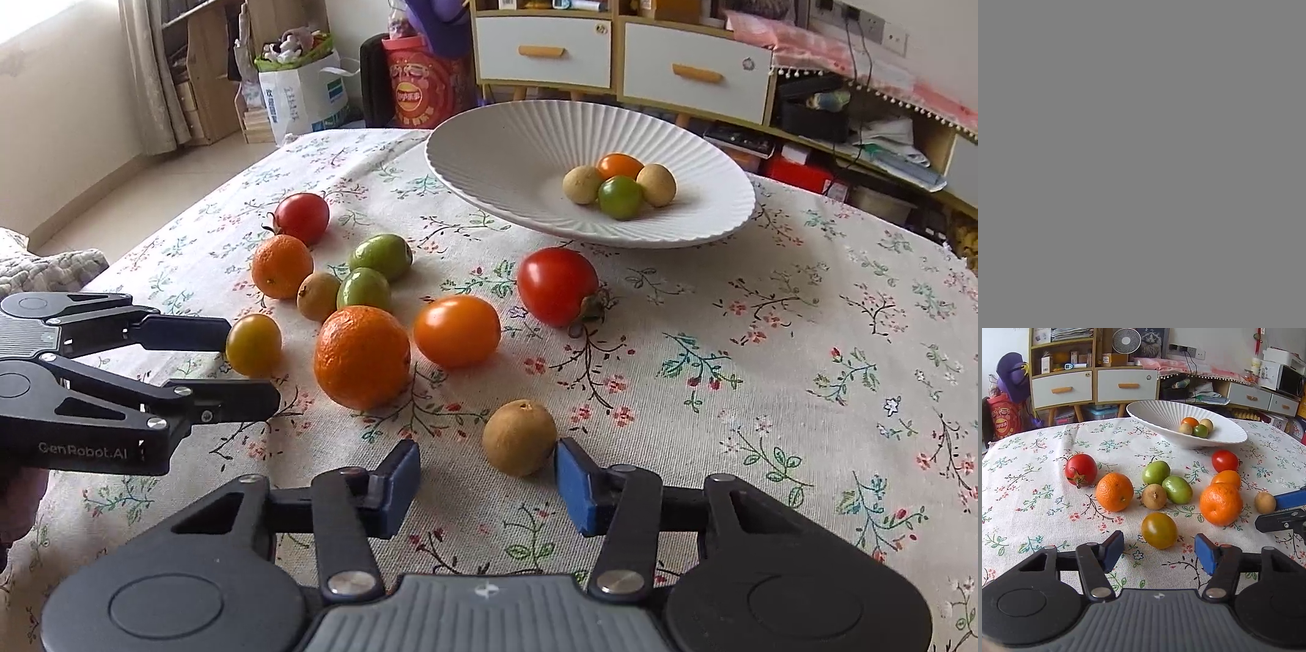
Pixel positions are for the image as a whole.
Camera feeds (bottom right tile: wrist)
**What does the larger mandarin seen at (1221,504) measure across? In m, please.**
0.041 metres

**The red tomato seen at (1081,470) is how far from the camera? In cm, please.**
19.8 centimetres

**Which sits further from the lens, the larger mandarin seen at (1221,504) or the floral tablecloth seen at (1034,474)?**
The floral tablecloth

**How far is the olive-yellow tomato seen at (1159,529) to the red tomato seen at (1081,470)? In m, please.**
0.111 metres

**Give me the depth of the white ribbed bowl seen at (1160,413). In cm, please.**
35.7 centimetres

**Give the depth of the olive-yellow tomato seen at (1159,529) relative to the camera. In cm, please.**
14.9 centimetres

